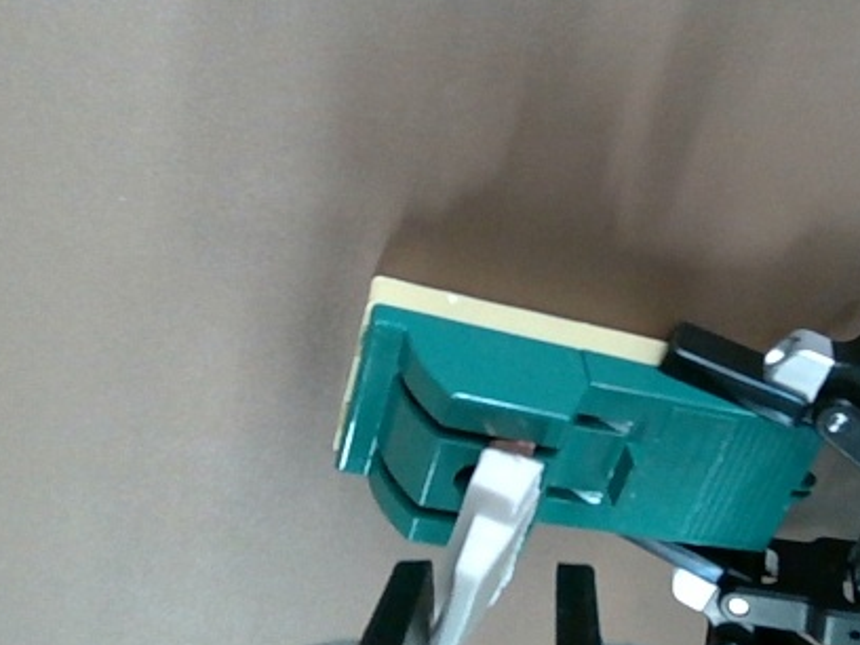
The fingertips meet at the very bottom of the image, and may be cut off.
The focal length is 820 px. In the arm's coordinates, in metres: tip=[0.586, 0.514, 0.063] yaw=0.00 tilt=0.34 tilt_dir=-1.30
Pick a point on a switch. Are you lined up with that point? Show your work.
Switch: pixel (570, 431)
Where the gripper would land: (499, 611)
Error right in the picture ~ 0.018 m
Error up in the picture ~ 0.020 m
Picture right, in the arm's axes = (cos(yaw), sin(yaw)) = (cos(0.00), sin(0.00)) = (1.000, 0.000)
Picture up, in the arm's axes = (-sin(yaw), cos(yaw)) = (0.000, 1.000)
Move = error right * picture right + error up * picture up = 0.018 * (1.000, 0.000) + 0.020 * (0.000, 1.000) = (0.018, 0.020) m
New position = tip + move = (0.586, 0.514) + (0.018, 0.020) = (0.604, 0.534) m
Length of the move = sqrt(0.018**2 + 0.020**2) = 0.027 m
Lined up (within 0.02 m)? 0.027 >= 0.02, so no
